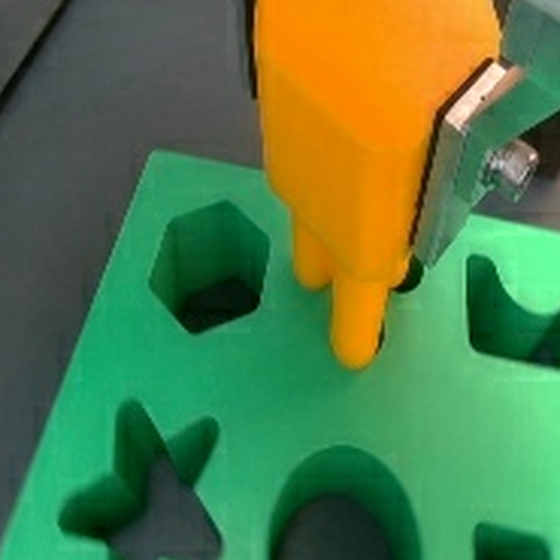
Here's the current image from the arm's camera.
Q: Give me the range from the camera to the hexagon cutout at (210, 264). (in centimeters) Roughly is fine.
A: Around 25 centimeters.
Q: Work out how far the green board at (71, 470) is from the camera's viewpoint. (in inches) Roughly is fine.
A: Around 7 inches.
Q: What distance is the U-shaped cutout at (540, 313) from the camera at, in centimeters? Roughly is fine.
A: It's roughly 20 centimeters from the lens.
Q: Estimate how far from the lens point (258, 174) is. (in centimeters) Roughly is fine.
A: Maybe 23 centimeters.
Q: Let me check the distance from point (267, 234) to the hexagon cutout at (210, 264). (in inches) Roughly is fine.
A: roughly 2 inches
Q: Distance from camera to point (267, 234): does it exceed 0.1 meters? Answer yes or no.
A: yes
